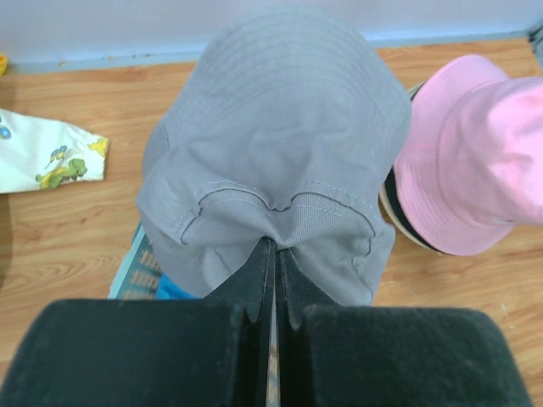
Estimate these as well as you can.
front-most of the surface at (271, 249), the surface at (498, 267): the surface at (271, 249)
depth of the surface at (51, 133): 48.5 cm
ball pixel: not in view
